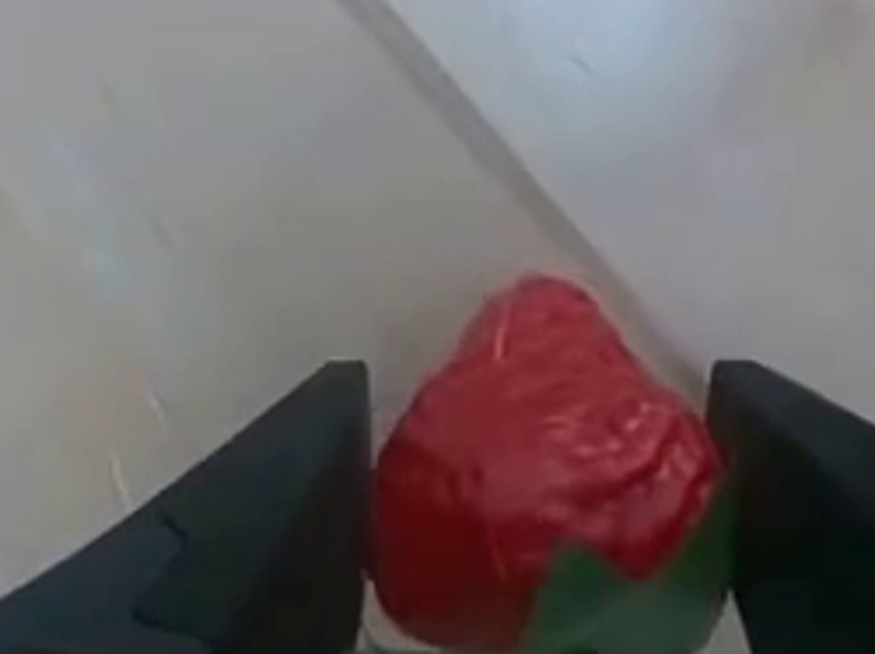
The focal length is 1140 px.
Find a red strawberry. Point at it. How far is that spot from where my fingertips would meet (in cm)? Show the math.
Where the fingertips would meet: pixel (546, 405), depth ~ 10.9 cm
Red strawberry: pixel (551, 452), depth ~ 9.1 cm
Ahead = object depth - fingertip depth = 9.1 - 10.9 = -1.8 cm
Right of the fingertips ~ -0.1 cm
Down from the fingertips ~ 0.1 cm
Distance = sqrt(ahead**2 + right**2 + down**2) = sqrt((-1.8)**2 + (-0.1)**2 + 0.1**2) = 1.8 cm
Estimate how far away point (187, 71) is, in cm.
11.9
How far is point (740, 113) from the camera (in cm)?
11.9
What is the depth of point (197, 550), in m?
0.068
